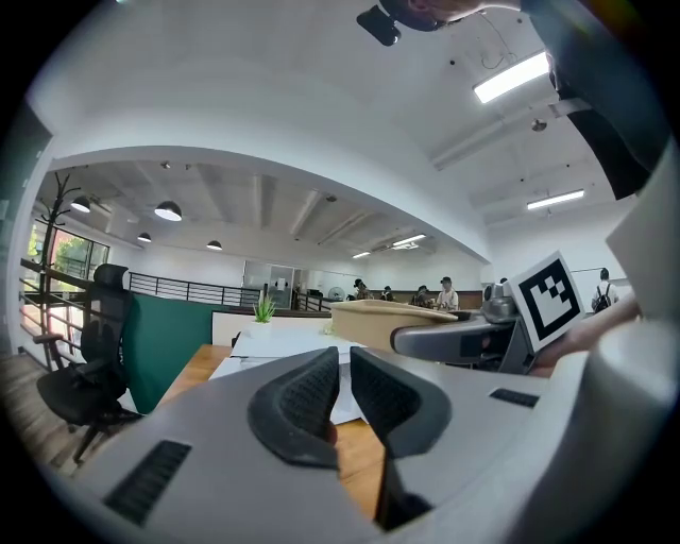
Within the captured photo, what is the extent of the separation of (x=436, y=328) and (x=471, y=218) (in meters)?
4.041

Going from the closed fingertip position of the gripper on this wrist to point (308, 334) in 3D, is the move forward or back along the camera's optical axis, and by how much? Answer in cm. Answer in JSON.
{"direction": "forward", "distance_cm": 38.7}

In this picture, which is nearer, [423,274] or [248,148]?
[248,148]

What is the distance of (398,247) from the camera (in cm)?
487.6

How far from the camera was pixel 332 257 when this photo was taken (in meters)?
5.855

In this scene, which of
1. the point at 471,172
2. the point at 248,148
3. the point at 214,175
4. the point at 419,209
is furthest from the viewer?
the point at 214,175

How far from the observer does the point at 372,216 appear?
13.870ft

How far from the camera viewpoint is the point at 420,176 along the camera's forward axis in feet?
6.688

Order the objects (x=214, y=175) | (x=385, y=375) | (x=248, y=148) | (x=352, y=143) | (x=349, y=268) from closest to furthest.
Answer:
(x=385, y=375)
(x=248, y=148)
(x=352, y=143)
(x=214, y=175)
(x=349, y=268)

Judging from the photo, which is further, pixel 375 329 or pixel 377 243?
pixel 377 243

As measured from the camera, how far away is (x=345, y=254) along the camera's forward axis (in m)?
5.943

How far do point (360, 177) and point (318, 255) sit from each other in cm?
460.3

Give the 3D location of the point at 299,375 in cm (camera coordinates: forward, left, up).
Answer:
(7.0, 2.1, -5.2)

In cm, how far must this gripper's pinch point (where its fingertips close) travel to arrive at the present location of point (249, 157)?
152.3

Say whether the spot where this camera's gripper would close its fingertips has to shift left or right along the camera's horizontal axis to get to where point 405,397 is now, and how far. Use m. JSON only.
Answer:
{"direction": "right", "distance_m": 0.020}

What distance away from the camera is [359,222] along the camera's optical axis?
4.659m

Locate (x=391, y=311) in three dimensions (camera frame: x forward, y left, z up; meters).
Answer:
(0.157, -0.052, -0.042)

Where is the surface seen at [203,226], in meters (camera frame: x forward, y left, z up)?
(4.376, 4.667, 1.498)

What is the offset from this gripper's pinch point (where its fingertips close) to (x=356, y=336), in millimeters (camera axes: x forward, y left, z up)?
(82, -11, -29)

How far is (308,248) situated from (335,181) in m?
4.719

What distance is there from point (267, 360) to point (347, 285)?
18.231 feet

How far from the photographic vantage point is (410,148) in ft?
6.583

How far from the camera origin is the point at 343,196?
1.550m

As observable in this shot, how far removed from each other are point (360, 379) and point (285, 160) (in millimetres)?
1520

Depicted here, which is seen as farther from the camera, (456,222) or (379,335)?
(456,222)

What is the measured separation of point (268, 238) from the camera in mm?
5353

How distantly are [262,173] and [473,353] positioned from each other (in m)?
1.670
